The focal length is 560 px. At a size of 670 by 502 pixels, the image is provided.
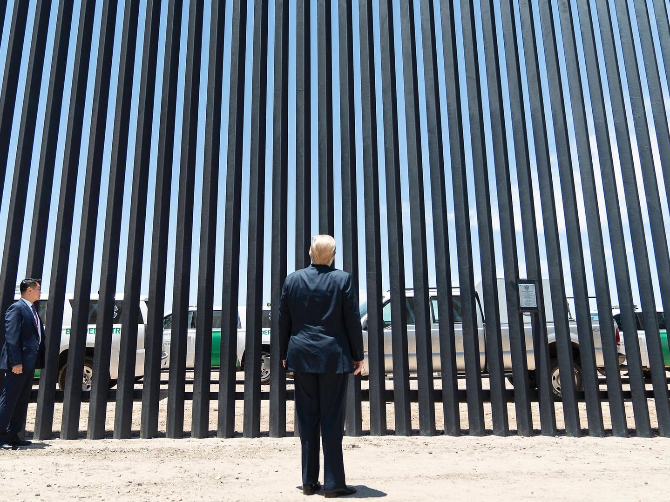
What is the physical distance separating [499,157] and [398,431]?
2596 millimetres

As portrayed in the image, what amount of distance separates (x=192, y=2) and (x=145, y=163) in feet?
5.59

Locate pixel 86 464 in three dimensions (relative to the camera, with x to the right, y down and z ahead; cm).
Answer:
(-168, 144, 368)

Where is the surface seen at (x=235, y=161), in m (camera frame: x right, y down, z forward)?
(-0.89, -0.80, 4.92)

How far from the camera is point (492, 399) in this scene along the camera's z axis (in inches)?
190

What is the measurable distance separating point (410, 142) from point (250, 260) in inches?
71.6

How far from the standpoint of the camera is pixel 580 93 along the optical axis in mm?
5437

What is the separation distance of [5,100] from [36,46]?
597mm

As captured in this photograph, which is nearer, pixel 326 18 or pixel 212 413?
pixel 326 18

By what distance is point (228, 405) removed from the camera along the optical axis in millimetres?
4576

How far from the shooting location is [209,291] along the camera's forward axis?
4.71 meters

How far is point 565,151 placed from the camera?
5.24 metres

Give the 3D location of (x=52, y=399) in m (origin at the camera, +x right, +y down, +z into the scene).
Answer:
(-2.30, 1.21, 4.42)

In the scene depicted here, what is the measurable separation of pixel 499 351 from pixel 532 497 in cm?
190

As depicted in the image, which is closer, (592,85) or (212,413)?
(592,85)

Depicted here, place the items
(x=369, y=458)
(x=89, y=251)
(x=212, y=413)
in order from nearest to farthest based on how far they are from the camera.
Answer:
(x=369, y=458) < (x=89, y=251) < (x=212, y=413)

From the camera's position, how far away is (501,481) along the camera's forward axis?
11.1ft

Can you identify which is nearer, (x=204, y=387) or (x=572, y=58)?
(x=204, y=387)

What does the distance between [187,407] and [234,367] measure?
8.36ft

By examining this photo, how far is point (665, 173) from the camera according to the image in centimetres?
534

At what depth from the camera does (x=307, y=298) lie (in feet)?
10.3

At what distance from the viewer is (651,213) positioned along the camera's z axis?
5222mm

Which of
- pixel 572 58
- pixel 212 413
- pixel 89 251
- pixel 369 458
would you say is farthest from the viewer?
pixel 212 413
